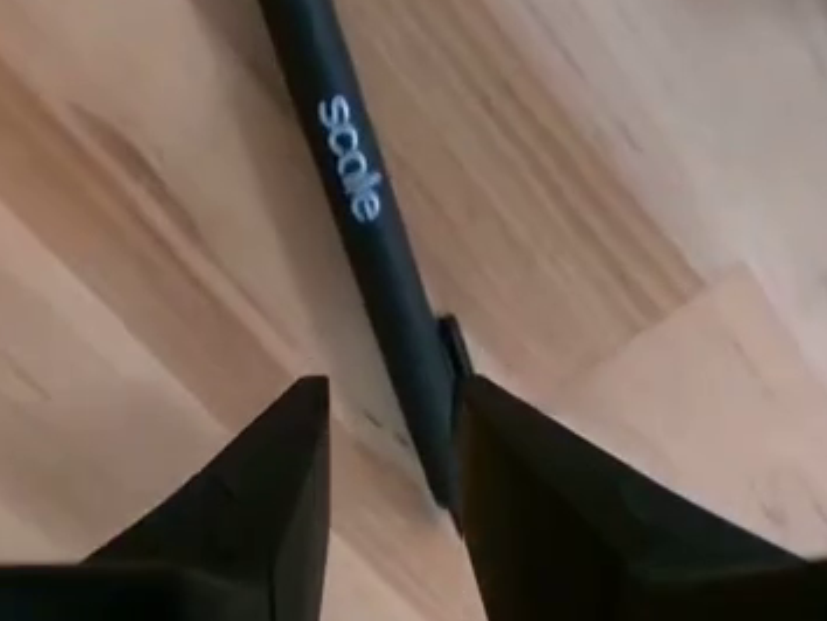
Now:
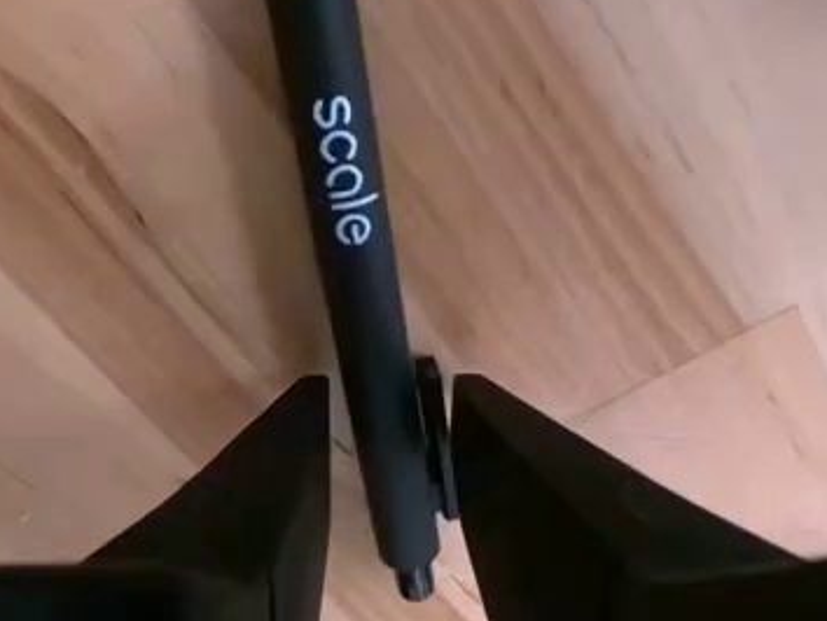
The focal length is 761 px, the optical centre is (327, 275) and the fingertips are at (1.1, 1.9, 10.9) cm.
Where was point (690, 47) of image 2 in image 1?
[625, 51]
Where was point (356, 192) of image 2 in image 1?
[363, 176]
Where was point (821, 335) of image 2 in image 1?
[770, 288]
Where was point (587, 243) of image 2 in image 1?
[564, 222]
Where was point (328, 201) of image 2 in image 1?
[342, 187]
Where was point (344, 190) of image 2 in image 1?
[353, 175]
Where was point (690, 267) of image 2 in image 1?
[652, 236]
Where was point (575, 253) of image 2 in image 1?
[556, 230]
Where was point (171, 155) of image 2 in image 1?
[210, 161]
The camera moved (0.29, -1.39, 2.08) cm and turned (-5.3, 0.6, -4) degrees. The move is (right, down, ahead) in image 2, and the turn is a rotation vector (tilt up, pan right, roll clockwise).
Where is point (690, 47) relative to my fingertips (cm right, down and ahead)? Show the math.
Same point in image 1: (625, 51)
Lens distortion: small
With the camera's turn undone = (625, 51) rotated by (5.3, -0.6, 4) degrees = (643, -5)
Shift in y = -5 - 47 = -52 px
Pixels from centre = -5 - 275 = -280 px
Depth = (focal length * move down - pixels from centre * move ahead) / shift = (761 * (-1.39) - (-280) * 2.08) / (-52) = (-1057.79 - (-582.4)) / (-52) = -475.39 / (-52) = 9.1 cm
Right of the camera = (x - centre x) * depth / focal length = (690 - 327) * 9.1 / 761 = 4.3 cm
Down from the camera = (y - centre y) * depth / focal length = (47 - 275) * 9.1 / 761 = -2.7 cm
From the fingertips = (right, down, depth) - fingertips = (4.3, -2.7, 9.1) - (1.1, 1.9, 10.9) = (3.2, -4.6, -1.8) cm
Would closing now pinch that exact spot? no
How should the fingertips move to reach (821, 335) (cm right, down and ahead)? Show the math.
Same point in image 1: (770, 288)
Lens distortion: small
With the camera's turn undone = (770, 288) rotated by (5.3, -0.6, 4) degrees = (760, 248)
Shift in y = 248 - 335 = -87 px
Pixels from centre = 248 - 275 = -27 px
Depth = (focal length * move down - pixels from centre * move ahead) / shift = (761 * (-1.39) - (-27) * 2.08) / (-87) = (-1057.79 - (-56.16)) / (-87) = -1001.63 / (-87) = 11.5 cm
Right of the camera = (x - centre x) * depth / focal length = (821 - 327) * 11.5 / 761 = 7.5 cm
Down from the camera = (y - centre y) * depth / focal length = (335 - 275) * 11.5 / 761 = 0.9 cm
From the fingertips = (right, down, depth) - fingertips = (7.5, 0.9, 11.5) - (1.1, 1.9, 10.9) = (6.4, -1.0, 0.6) cm
Would closing now pinch that exact spot? no
